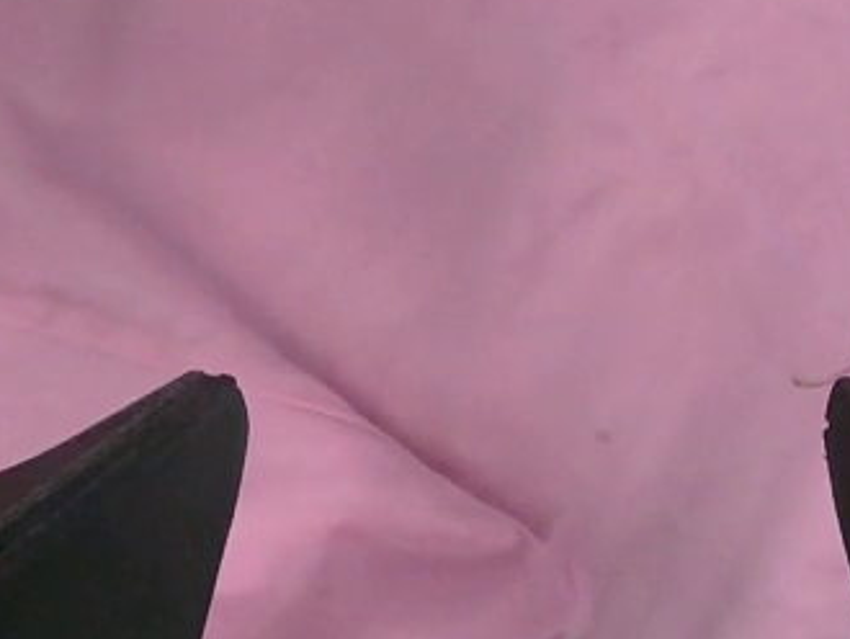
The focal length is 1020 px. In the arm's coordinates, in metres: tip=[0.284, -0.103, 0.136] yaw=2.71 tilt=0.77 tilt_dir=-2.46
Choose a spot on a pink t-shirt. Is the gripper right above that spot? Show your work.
Pink t-shirt: at (534, 63)
Spot straight below the gripper: (349, 258)
Error right in the image ≈ 0.049 m
Error up in the image ≈ 0.048 m
Image right, in the arm's axes = (cos(yaw), sin(yaw)) = (cos(2.71), sin(2.71)) = (-0.908, 0.418)
Image up, in the arm's axes = (-sin(yaw), cos(yaw)) = (-0.418, -0.908)
Move = error right · image right + error up · image up = 0.049 · (-0.908, 0.418) + 0.048 · (-0.418, -0.908) = (-0.065, -0.023) m
Target = tip + move = (0.284, -0.103) + (-0.065, -0.023) = (0.219, -0.126) m
Length of the move = √((-0.065)² + (-0.023)²) = 0.069 m
Lined up (within 0.02 m)? 0.069 ≥ 0.02, so no
